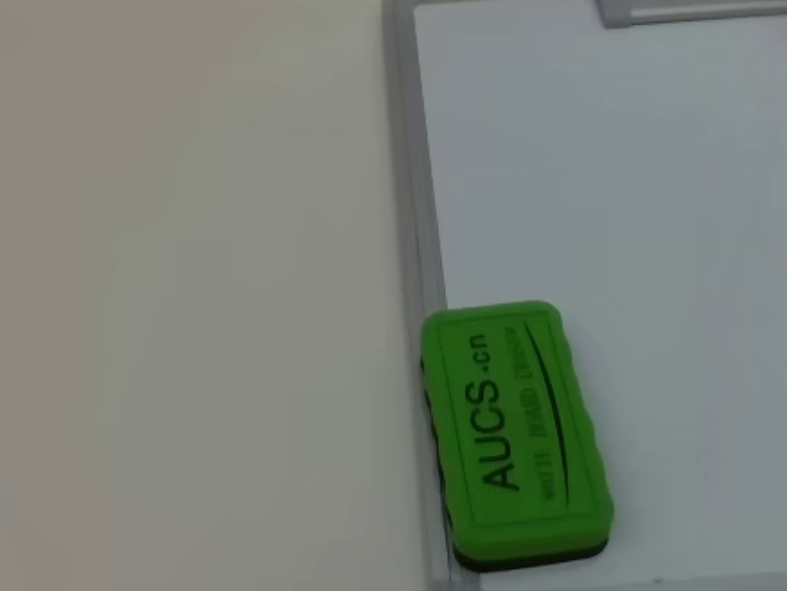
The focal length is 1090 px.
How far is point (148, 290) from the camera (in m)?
0.497
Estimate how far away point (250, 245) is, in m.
0.514
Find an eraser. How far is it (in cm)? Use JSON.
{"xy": [523, 473], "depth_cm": 40.4}
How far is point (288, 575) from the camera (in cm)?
41.1
